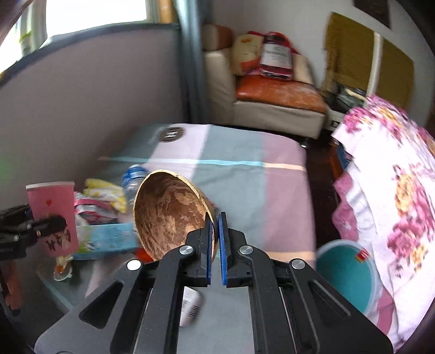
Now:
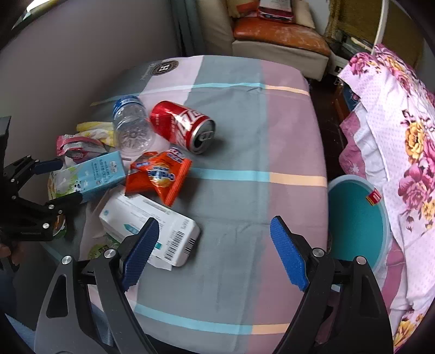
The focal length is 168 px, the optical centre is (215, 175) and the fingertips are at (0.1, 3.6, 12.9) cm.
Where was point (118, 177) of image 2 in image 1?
[129, 246]
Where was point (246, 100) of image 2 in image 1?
[246, 180]
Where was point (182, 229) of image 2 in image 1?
[186, 298]
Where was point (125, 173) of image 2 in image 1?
[135, 243]
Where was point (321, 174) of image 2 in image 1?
[309, 249]
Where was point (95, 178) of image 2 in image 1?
[108, 242]
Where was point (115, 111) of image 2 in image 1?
[126, 182]
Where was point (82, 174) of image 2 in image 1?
[96, 235]
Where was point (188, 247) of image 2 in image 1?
[191, 312]
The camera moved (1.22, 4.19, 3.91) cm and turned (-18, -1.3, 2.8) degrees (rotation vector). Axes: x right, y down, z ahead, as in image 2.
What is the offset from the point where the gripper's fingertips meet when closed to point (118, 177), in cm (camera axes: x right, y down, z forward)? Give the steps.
Match in image 1: (129, 246)
Lens distortion: too large to triangulate
Depth ~ 20.5 cm
Right of the camera ~ -13.4 cm
Down from the camera ~ 0.2 cm
Offset = (right, down, depth) - fingertips = (-13.4, 0.2, 20.5) - (0.1, 3.6, 12.9) = (-13.5, -3.4, 7.6) cm
If I closed now, would that point be between the fingertips? no
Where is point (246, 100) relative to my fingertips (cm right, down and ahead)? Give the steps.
Match in image 1: (246, 180)
Lens distortion: too large to triangulate
Depth ~ 28.6 cm
Right of the camera ~ 5.8 cm
Down from the camera ~ -14.1 cm
Offset = (right, down, depth) - fingertips = (5.8, -14.1, 28.6) - (0.1, 3.6, 12.9) = (5.7, -17.7, 15.7) cm
If I closed now, would that point be between the fingertips? no
